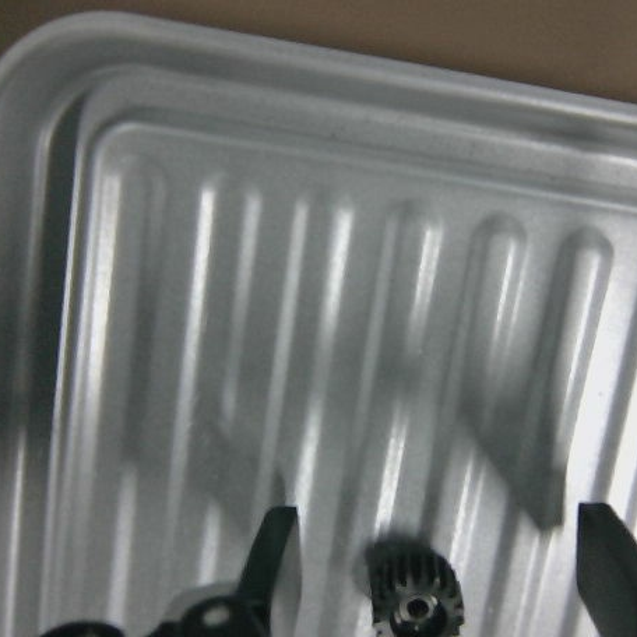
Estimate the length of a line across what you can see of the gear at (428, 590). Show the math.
Real size ≈ 2.1 cm
Edge pixels: (370, 590), (460, 590)
Apparent size = 460 - 370 = 90 px
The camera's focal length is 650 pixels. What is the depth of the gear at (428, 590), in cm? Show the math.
Depth = focal length · real size / apparent size = 650 · 2.1 / 90 = 15.2 cm
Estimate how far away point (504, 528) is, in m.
0.161
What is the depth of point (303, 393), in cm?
15.2
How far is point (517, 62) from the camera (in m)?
0.144
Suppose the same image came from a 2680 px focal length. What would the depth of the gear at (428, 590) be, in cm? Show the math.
Depth = focal length · real size / apparent size = 2680 · 2.1 / 90 = 62.5 cm
